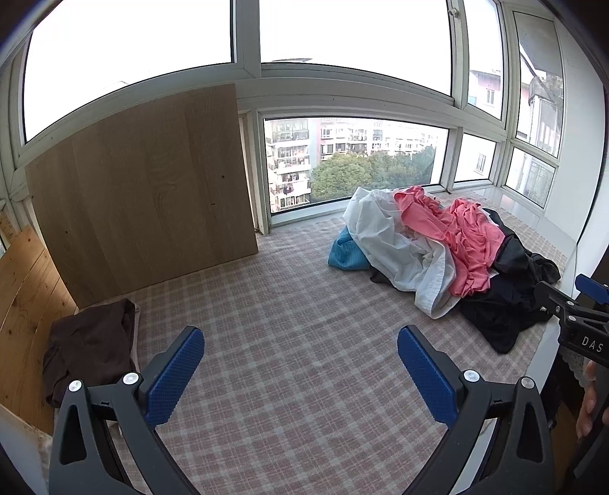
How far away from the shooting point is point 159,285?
0.493 meters

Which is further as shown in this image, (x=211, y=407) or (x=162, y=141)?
(x=162, y=141)

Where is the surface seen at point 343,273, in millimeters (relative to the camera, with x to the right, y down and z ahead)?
(94, 33, 523)

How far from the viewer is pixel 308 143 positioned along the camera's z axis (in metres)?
0.633

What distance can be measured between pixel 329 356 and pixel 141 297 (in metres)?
0.447

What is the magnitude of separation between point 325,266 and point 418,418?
14.89 inches

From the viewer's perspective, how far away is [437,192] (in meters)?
0.928

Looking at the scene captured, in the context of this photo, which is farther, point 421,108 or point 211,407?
point 421,108

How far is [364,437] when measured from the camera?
9.74 inches

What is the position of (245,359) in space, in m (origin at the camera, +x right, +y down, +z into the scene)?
(-0.094, 0.167, 0.357)

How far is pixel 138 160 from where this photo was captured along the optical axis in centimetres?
36.0

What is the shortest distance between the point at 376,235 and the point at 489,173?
1.443 meters

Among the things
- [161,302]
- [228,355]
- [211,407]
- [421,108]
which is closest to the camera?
[211,407]

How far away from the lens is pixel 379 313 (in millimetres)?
427

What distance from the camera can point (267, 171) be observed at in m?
0.577

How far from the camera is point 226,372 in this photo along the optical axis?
0.336 meters

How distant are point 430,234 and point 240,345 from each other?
1.455 feet
